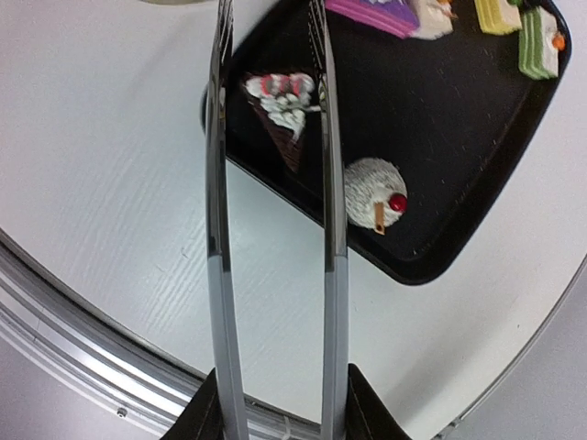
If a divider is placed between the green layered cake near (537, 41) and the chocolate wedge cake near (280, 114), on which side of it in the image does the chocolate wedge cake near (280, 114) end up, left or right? Left.
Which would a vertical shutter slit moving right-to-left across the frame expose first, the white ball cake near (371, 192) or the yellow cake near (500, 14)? The yellow cake.
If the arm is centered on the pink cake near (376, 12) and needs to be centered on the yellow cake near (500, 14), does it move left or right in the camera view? Right.
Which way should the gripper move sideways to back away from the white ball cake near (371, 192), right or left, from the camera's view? Left.
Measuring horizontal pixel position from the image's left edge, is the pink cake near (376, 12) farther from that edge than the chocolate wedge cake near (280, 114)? Yes.
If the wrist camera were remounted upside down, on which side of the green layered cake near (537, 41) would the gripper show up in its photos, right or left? Right.
